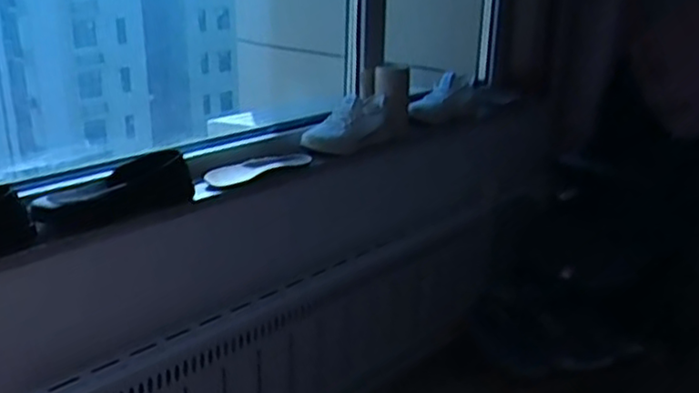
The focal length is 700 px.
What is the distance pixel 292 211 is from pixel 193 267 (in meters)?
0.266

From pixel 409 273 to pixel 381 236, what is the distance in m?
0.107

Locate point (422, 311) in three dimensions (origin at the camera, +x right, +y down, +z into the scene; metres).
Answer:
(0.165, 0.260, 1.574)

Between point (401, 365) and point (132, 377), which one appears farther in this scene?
point (401, 365)

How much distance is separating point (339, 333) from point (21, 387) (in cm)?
70.0

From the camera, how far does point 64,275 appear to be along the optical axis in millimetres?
1055

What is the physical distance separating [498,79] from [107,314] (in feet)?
5.059

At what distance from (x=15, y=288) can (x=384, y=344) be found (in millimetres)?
814

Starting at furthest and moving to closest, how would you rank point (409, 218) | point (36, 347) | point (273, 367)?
point (409, 218), point (273, 367), point (36, 347)

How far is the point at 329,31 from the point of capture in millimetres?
1770

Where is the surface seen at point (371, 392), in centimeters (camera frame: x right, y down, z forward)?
(4.9, 43.3, 154.1)

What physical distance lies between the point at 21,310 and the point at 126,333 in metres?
0.172

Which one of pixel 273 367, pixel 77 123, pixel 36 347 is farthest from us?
pixel 273 367

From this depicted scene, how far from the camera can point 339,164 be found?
1.531 metres

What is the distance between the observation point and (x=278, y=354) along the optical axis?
4.696ft

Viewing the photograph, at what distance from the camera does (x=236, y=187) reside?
1.343 m

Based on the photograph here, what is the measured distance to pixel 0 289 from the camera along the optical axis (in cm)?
100.2

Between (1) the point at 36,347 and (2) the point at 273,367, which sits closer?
(1) the point at 36,347

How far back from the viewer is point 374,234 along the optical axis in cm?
157.7

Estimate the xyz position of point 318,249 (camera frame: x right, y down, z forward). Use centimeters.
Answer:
(-6.6, 11.2, 147.3)

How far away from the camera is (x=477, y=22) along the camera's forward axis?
7.393ft

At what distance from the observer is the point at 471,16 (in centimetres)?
220.7
